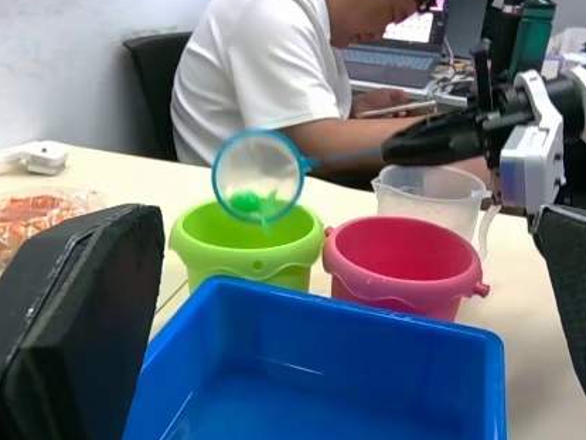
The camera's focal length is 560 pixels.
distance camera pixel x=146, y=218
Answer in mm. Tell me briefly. The camera is separated from pixel x=146, y=218 by 88 millimetres.
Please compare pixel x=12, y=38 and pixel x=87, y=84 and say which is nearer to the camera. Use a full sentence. Looking at pixel x=12, y=38 and pixel x=87, y=84, what sits nearer the lens is pixel x=12, y=38.
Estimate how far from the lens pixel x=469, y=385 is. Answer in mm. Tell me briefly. The image puts pixel x=469, y=385 at a depth of 323 millimetres.
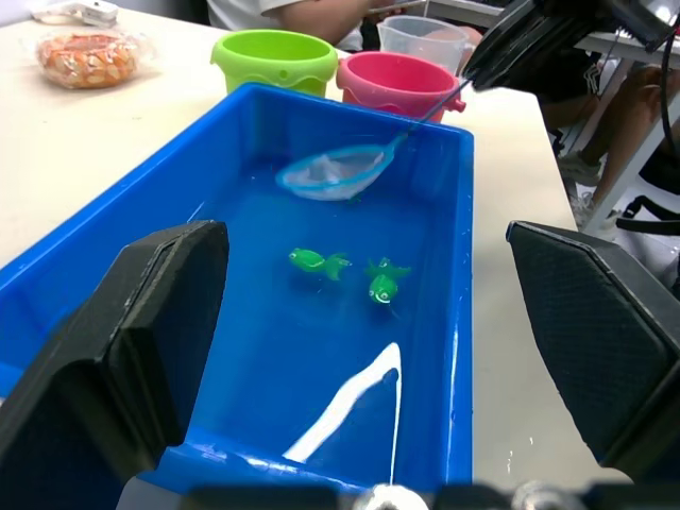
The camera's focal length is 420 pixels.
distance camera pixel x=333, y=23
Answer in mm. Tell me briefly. The camera is separated from pixel x=333, y=23 by 863 millimetres.
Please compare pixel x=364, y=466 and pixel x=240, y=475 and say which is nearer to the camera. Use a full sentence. Looking at pixel x=364, y=466 and pixel x=240, y=475, what sits nearer the lens is pixel x=240, y=475.
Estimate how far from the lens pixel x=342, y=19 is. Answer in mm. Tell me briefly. The image puts pixel x=342, y=19 at a depth of 869 millimetres.
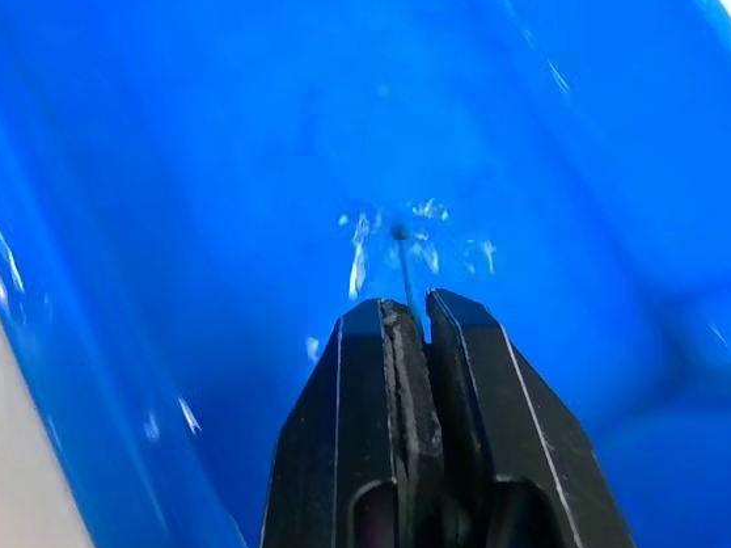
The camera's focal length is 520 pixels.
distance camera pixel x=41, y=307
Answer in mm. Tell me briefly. The camera is separated from pixel x=41, y=307 by 79 millimetres.
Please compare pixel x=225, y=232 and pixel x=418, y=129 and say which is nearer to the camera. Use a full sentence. Looking at pixel x=225, y=232 and pixel x=418, y=129, what sits nearer the lens is pixel x=225, y=232.
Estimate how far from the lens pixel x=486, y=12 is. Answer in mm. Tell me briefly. The image puts pixel x=486, y=12 at a depth of 203 millimetres.
